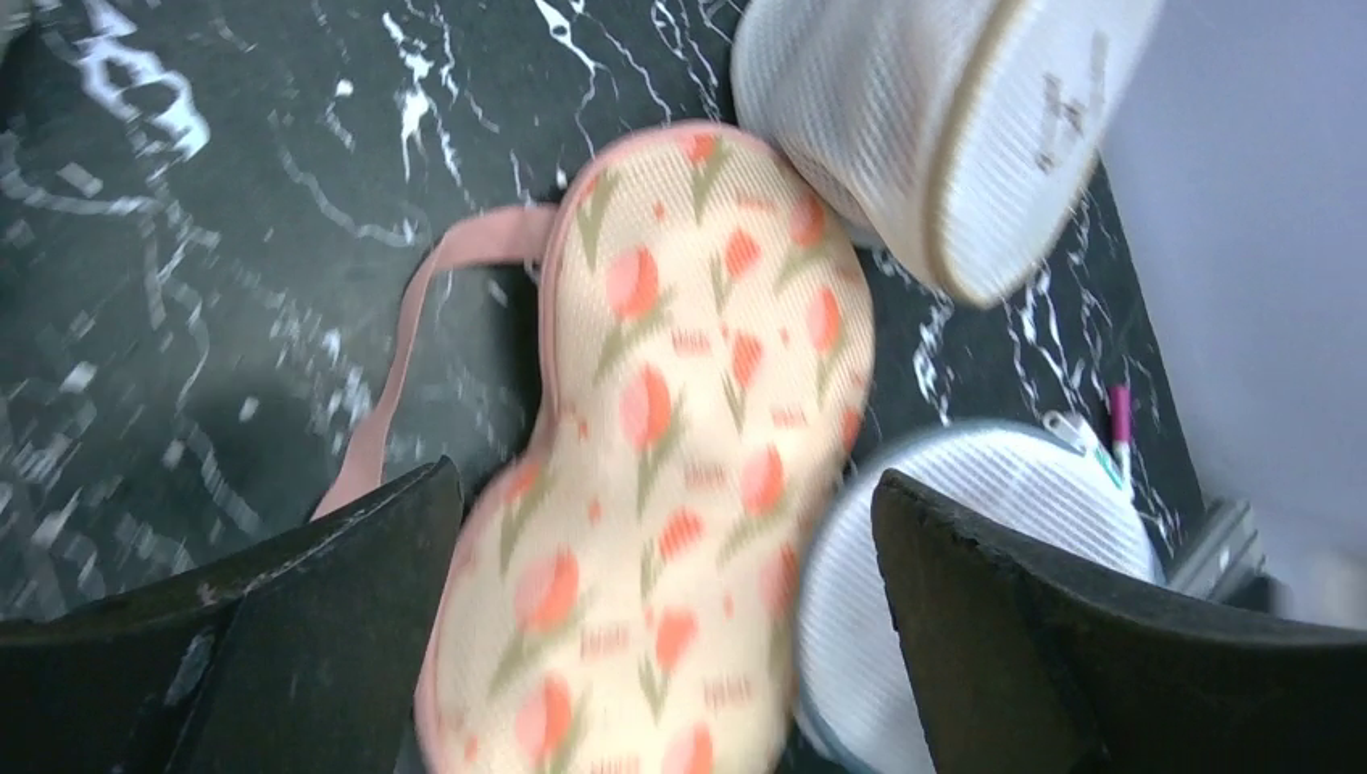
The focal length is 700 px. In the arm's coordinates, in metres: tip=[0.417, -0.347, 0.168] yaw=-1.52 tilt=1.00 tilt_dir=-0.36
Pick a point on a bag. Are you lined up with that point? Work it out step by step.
Bag: pixel (610, 665)
Going straight down, the gripper lands at: (469, 444)
Error right in the picture ≈ 0.039 m
Error up in the picture ≈ -0.082 m
Picture right, in the arm's axes = (cos(yaw), sin(yaw)) = (cos(-1.52), sin(-1.52)) = (0.051, -0.999)
Picture up, in the arm's axes = (-sin(yaw), cos(yaw)) = (0.999, 0.051)
Move = error right × picture right + error up × picture up = 0.039 × (0.051, -0.999) + (-0.082) × (0.999, 0.051) = (-0.080, -0.043) m
Goal = tip + move = (0.417, -0.347) + (-0.080, -0.043) = (0.337, -0.390) m
Length of the move = √((-0.080)² + (-0.043)²) = 0.091 m
Lined up (within 0.02 m)? 0.091 ≥ 0.02, so no
